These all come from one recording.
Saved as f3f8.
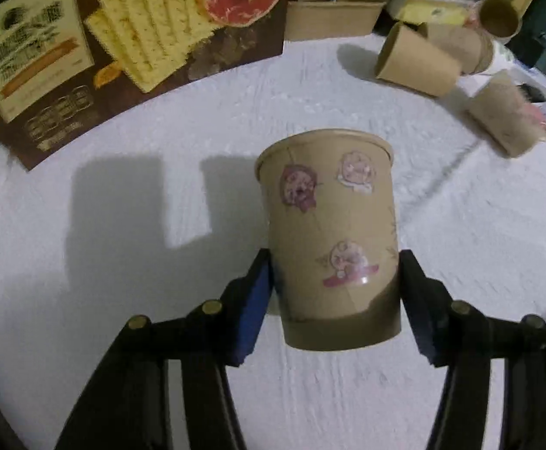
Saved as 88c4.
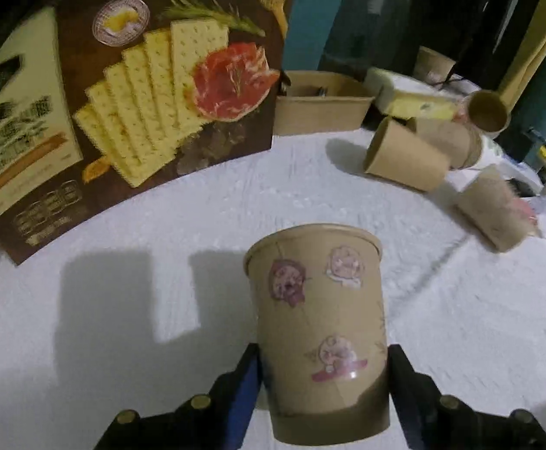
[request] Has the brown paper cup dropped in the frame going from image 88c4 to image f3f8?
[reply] No
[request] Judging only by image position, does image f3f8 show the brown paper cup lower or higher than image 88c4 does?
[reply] Higher
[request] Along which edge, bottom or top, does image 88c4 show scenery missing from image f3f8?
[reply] Top
